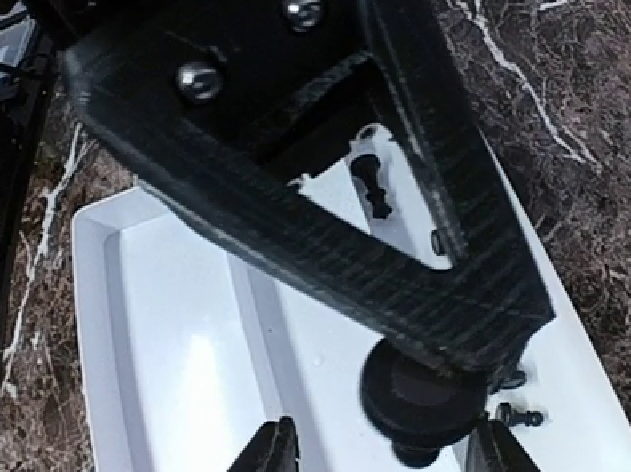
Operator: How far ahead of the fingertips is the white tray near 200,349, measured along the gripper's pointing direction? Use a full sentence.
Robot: Counting only the direction the gripper points, the white tray near 200,349 is ahead of the jaw tips by 162 mm.
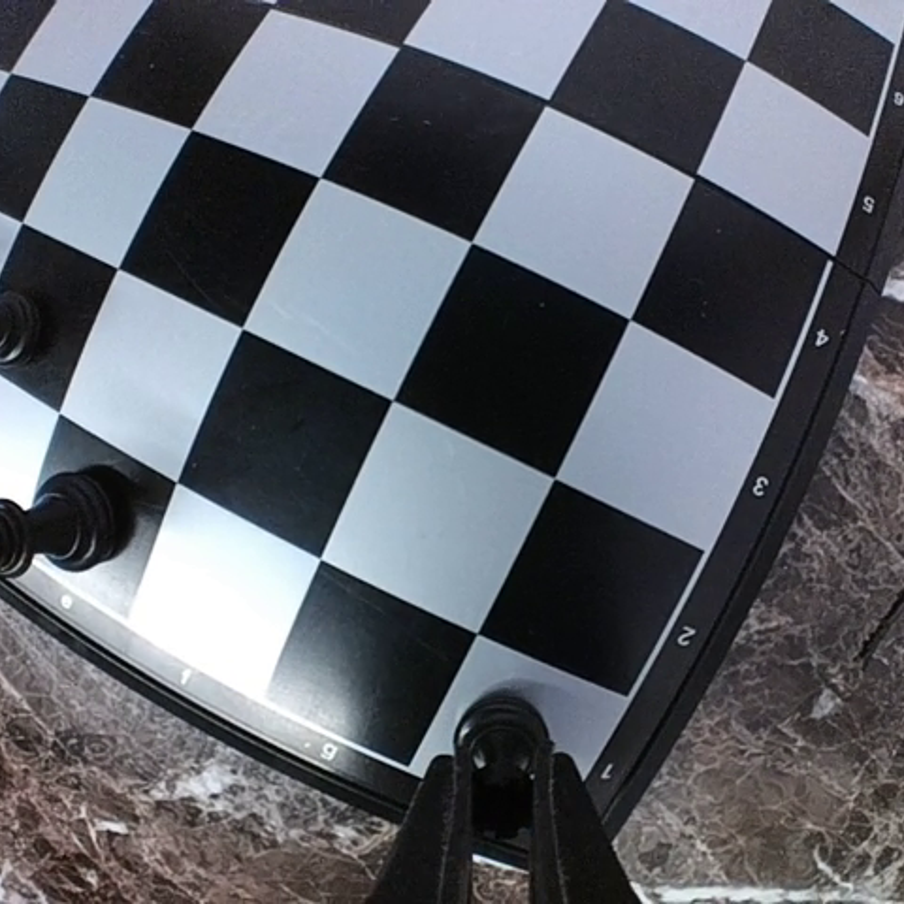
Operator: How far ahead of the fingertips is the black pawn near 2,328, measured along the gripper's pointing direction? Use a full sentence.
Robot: Counting only the direction the gripper points, the black pawn near 2,328 is ahead of the jaw tips by 39 mm.
